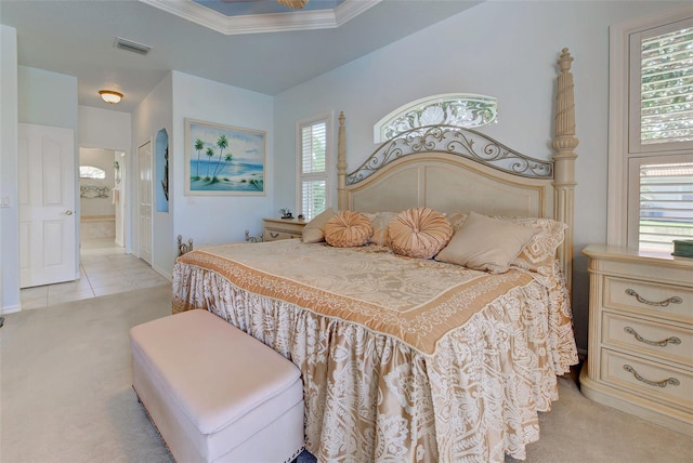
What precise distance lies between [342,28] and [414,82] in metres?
0.88

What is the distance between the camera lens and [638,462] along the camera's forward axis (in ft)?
4.50

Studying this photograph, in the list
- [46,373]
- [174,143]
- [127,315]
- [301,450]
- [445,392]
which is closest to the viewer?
[445,392]

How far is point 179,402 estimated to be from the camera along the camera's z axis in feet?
3.68

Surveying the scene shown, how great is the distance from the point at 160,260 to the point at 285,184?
2206 mm

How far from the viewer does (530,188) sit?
239 cm

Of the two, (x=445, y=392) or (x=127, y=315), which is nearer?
(x=445, y=392)

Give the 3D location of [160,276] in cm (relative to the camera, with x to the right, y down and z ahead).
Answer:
(-279, 68, 471)

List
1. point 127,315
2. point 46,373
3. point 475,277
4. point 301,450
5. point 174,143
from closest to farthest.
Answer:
point 301,450, point 475,277, point 46,373, point 127,315, point 174,143

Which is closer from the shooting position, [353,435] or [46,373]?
[353,435]

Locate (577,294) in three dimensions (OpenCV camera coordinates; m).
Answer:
(1.67, 0.46, 2.25)

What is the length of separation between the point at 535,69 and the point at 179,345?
3027 mm

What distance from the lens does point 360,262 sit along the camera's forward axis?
6.61 feet

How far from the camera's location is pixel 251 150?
15.9 ft

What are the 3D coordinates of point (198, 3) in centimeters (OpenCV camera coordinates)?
(-137, -211, 290)

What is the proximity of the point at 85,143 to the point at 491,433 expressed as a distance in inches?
292

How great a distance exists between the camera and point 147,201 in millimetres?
5434

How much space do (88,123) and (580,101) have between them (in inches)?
294

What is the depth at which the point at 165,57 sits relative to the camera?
3.70 metres

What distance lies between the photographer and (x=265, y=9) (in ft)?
9.82

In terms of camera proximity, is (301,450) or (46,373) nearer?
(301,450)

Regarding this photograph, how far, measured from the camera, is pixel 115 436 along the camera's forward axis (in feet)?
5.06

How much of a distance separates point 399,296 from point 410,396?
0.40 metres
